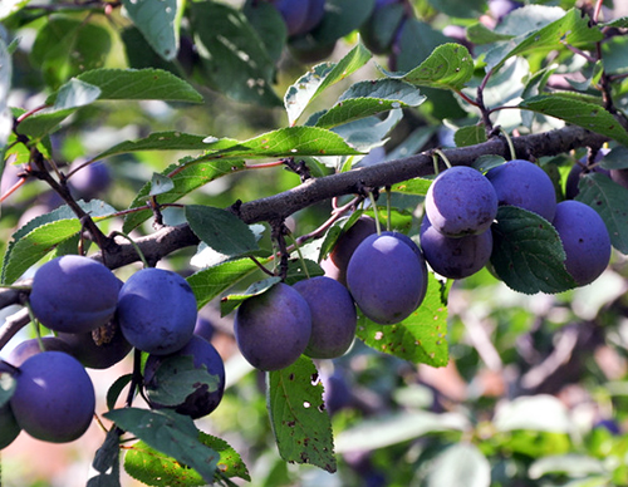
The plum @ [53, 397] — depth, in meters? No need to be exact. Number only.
0.42
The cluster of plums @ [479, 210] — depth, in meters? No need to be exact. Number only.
0.46
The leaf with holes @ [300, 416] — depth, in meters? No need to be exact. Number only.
0.52
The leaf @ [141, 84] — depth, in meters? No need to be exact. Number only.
0.45
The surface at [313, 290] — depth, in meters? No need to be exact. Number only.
0.49
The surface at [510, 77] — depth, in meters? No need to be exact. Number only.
0.67
